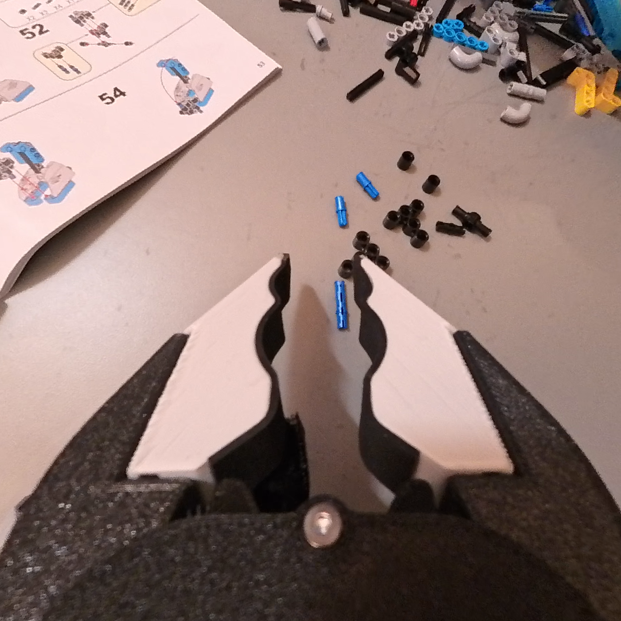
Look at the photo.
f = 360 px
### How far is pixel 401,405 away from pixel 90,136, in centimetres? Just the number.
18.8

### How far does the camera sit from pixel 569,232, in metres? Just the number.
0.203

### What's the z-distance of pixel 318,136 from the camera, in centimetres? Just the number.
19.7

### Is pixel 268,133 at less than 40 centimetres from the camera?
Yes.

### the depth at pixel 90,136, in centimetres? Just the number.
17.2

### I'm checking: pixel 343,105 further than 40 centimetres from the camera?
No.

